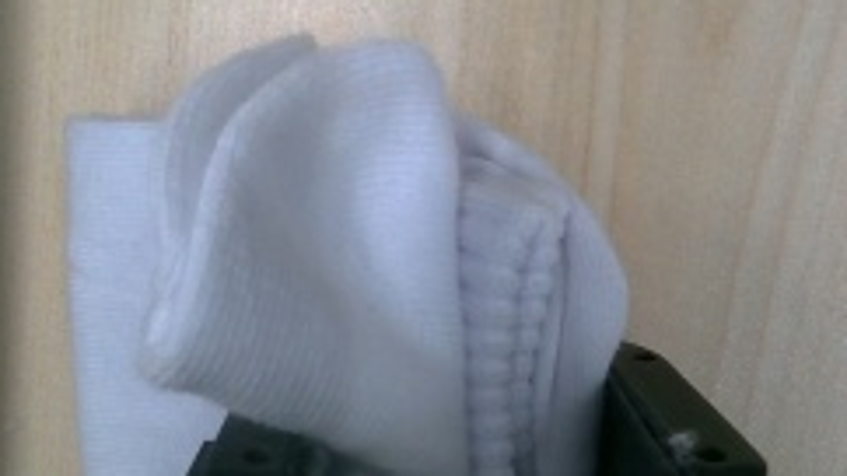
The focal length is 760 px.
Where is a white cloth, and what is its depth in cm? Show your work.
Pixel: (456, 320)
Endpoints: (82, 400), (596, 400)
Size in the image = 596 - 82 = 514 px
Real size ≈ 6.4 cm
Distance from the camera = focal length * real size / size in the image = 760 * 6.4 / 514 = 9.5 cm
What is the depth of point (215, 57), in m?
0.116
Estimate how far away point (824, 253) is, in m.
0.113
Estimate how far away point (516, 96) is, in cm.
11.4
